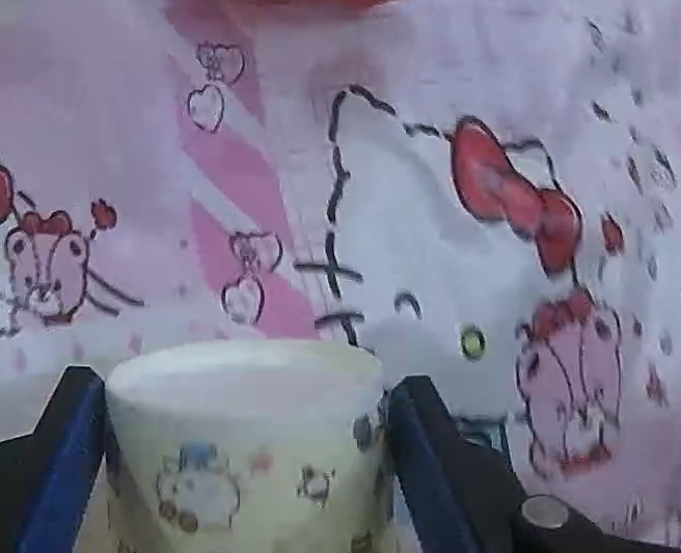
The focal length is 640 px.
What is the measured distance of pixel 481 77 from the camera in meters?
0.205

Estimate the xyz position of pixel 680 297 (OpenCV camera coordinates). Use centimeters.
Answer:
(14.0, 1.1, 23.6)

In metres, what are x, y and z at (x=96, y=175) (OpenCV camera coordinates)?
(-0.065, -0.027, 0.161)

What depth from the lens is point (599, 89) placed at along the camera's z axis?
0.739ft

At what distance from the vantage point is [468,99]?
0.665 feet

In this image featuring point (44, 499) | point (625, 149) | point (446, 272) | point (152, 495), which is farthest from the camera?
point (625, 149)

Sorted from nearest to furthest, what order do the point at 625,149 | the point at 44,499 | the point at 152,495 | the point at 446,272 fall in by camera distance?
the point at 44,499
the point at 152,495
the point at 446,272
the point at 625,149

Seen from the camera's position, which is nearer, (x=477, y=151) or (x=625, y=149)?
(x=477, y=151)

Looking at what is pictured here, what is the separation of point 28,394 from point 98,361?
2.0cm

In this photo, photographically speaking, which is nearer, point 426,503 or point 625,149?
point 426,503

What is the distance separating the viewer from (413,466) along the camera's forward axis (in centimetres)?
10.5

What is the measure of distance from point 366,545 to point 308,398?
29mm

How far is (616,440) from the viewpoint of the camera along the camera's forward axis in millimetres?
217

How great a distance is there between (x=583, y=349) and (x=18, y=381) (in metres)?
0.177

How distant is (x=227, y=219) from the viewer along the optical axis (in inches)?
6.82

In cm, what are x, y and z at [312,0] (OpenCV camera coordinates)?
(-0.7, -8.3, 18.0)

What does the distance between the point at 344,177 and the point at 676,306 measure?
0.151m

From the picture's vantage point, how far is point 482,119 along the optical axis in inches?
8.01

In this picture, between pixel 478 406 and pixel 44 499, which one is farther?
pixel 478 406

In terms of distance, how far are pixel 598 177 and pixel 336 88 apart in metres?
0.102

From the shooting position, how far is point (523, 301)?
20.0 cm

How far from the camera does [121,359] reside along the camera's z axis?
0.157 metres

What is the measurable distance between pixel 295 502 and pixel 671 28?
260 millimetres
